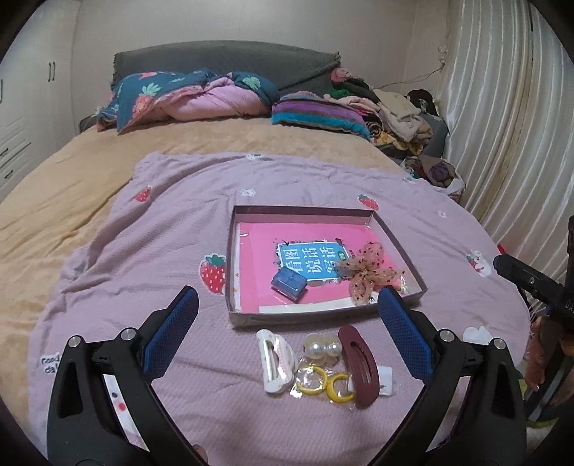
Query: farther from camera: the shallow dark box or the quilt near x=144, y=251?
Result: The shallow dark box is the farther one.
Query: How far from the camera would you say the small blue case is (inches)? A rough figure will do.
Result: About 12 inches.
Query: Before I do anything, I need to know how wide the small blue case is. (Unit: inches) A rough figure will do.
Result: I'd estimate 2 inches.
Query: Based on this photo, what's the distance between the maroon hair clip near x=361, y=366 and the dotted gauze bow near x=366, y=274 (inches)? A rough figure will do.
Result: About 6 inches apart.
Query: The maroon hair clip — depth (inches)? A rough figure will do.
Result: About 8 inches from the camera.
